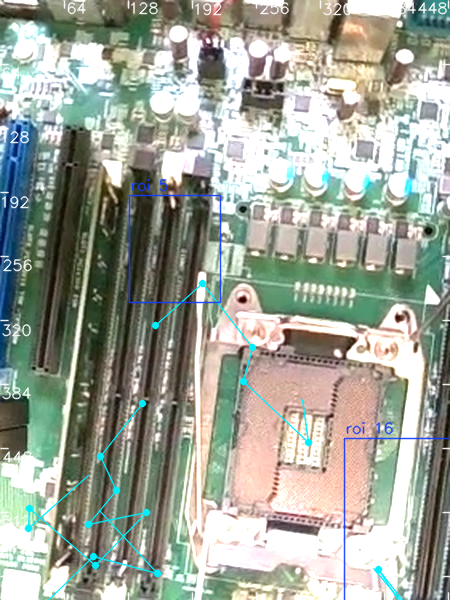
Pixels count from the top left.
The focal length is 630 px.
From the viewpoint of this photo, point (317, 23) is 23.3 centimeters away.
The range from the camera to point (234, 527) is 21.2 centimeters.
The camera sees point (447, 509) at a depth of 21.6 centimeters.
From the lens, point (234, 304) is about 22.8 centimeters away.
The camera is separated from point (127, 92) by 24.3 centimeters.
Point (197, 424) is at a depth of 21.9 centimeters.
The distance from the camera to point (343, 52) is 23.8 centimeters.
